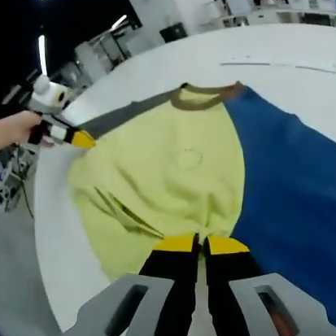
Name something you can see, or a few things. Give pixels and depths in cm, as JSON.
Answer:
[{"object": "thin pale strip", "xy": [285, 64], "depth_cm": 22.4}]

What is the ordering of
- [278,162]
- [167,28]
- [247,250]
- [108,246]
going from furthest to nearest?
[167,28] > [108,246] > [278,162] > [247,250]

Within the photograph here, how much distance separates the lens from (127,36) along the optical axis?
4.536 meters

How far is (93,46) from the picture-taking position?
4.717m

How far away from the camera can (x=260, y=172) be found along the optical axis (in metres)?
0.132

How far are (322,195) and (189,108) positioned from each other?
0.709ft

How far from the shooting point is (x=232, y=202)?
127mm

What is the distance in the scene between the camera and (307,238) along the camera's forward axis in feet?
0.266

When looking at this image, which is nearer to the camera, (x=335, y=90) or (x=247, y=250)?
(x=247, y=250)

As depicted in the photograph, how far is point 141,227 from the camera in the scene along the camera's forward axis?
154mm

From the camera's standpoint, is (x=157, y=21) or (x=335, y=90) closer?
(x=335, y=90)

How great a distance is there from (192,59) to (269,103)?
15.16 inches

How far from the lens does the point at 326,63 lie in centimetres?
17.3

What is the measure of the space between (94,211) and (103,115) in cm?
35.4

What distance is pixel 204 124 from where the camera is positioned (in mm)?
209

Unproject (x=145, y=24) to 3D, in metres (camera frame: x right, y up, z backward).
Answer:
(-0.577, 2.667, -2.440)

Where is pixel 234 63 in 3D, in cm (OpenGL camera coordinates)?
(13.7, 23.0, -30.9)

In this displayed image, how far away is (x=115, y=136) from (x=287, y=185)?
285 millimetres
